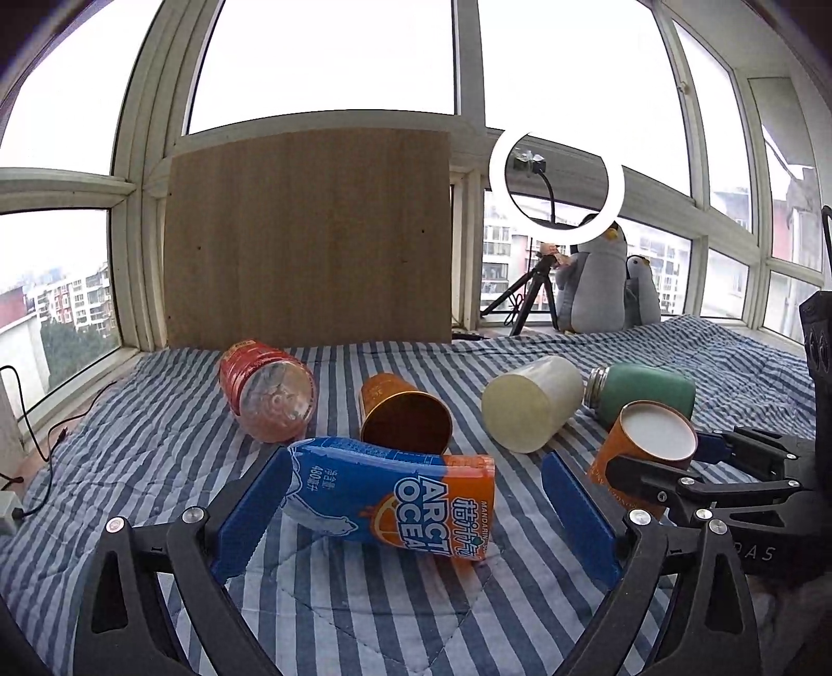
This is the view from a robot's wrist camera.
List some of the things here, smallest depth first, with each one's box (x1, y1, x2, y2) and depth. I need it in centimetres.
- blue orange soda can: [281, 437, 495, 561], 16.1 cm
- brown cup: [360, 373, 453, 454], 25.3 cm
- white plastic cup: [481, 355, 584, 453], 26.0 cm
- green bottle: [583, 363, 696, 430], 28.9 cm
- white ring light: [489, 131, 625, 245], 48.4 cm
- brown wooden board: [164, 128, 451, 349], 51.3 cm
- black tripod: [480, 255, 558, 336], 59.0 cm
- penguin plush toy: [555, 222, 628, 333], 62.8 cm
- penguin plush toy: [624, 255, 661, 328], 66.5 cm

